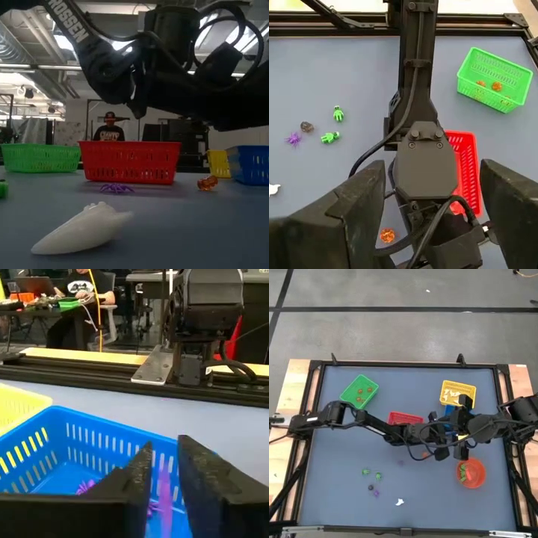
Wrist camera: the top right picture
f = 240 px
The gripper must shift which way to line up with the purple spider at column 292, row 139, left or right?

left

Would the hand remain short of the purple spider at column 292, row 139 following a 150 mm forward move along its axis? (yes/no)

Yes

